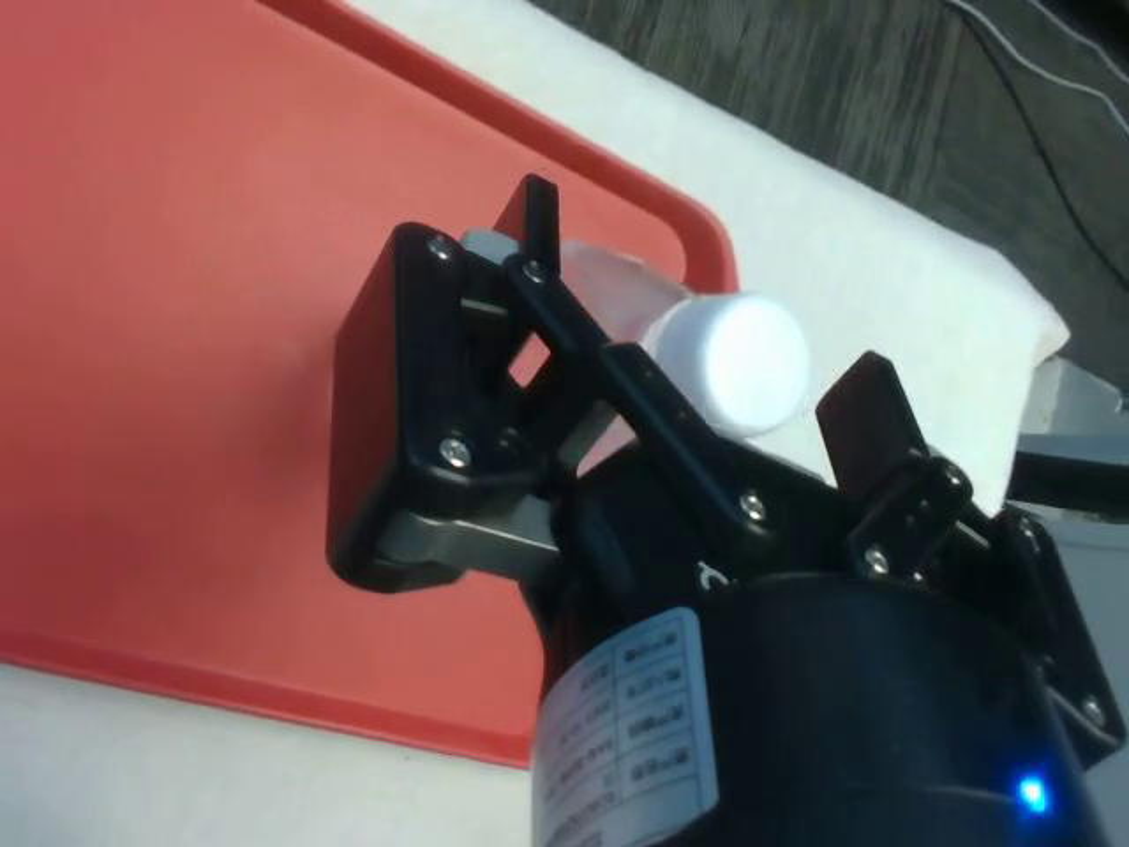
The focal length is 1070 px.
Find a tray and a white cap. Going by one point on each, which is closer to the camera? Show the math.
Tray: pixel (214, 163), depth ≈ 39.6 cm
White cap: pixel (734, 353), depth ≈ 22.9 cm
Comparison: 22.9 < 39.6
Closer to the camera: white cap
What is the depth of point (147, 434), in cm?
38.6
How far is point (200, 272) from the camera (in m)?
0.394
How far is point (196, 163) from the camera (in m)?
0.393
